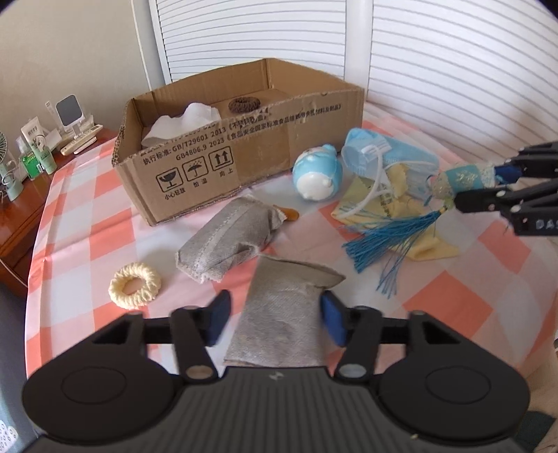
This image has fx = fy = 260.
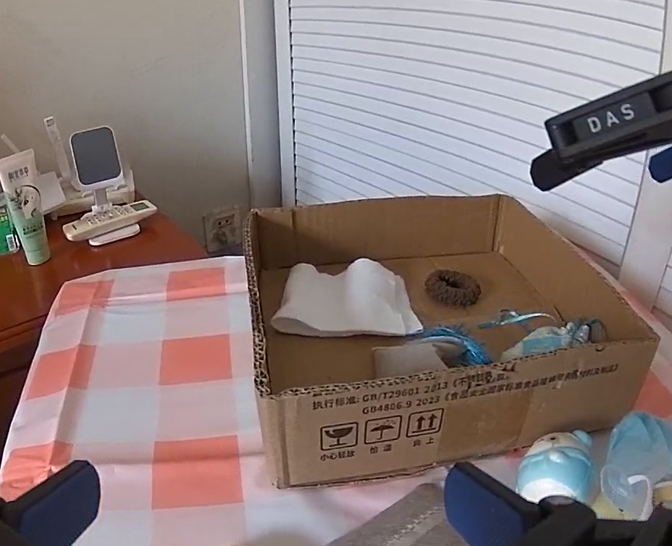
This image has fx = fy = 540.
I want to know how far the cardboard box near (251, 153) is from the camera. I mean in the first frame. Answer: 22.9 centimetres
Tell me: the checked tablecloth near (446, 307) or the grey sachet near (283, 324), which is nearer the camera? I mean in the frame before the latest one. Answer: the grey sachet
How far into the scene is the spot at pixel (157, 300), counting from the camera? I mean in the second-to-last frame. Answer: 18.3 centimetres
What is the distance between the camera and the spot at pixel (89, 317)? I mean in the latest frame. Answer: 44.5 centimetres
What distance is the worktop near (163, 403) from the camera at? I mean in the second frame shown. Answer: 35.8 centimetres
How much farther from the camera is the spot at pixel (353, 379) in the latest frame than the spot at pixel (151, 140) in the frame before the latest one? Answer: 7.3 centimetres
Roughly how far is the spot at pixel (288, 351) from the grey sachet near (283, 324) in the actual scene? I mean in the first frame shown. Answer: 1.5 centimetres
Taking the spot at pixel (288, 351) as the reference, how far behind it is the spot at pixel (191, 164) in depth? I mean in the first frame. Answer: 8.1 centimetres
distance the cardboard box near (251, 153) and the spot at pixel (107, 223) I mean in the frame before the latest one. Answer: 17.5 centimetres
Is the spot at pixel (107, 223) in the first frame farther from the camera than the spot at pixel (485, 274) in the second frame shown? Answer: no
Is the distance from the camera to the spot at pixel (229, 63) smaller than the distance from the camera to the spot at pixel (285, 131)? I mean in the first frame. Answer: no
